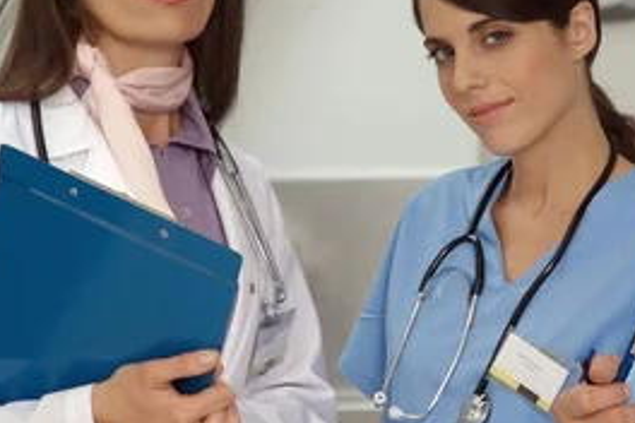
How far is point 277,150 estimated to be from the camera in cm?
479

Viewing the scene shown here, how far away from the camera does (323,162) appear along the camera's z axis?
15.6 feet

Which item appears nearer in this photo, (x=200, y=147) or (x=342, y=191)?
(x=200, y=147)

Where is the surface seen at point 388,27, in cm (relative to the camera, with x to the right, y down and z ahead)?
(19, -49, 475)

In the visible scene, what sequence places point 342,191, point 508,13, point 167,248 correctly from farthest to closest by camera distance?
point 342,191 > point 508,13 > point 167,248

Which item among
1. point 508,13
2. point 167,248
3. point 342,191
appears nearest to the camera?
point 167,248

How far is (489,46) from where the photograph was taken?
6.37 ft

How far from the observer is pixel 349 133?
4.75 metres

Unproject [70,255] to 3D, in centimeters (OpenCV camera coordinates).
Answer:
(-22, 4, 163)

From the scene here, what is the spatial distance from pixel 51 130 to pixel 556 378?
0.57 meters

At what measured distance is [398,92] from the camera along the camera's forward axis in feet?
15.5

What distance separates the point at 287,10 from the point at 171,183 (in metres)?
2.89

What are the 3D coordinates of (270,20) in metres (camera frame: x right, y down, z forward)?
(-0.12, -0.51, 4.79)

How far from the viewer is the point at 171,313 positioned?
1.65 m

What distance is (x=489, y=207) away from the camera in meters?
2.04

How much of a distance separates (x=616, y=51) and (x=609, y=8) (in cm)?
12

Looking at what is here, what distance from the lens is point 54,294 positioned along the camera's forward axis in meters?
1.65

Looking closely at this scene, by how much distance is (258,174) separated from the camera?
2.08 metres

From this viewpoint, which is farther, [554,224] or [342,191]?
[342,191]

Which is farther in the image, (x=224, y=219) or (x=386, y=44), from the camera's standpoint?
(x=386, y=44)

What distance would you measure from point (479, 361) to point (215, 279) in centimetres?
39

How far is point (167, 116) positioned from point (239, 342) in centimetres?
26

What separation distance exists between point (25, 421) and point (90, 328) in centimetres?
10
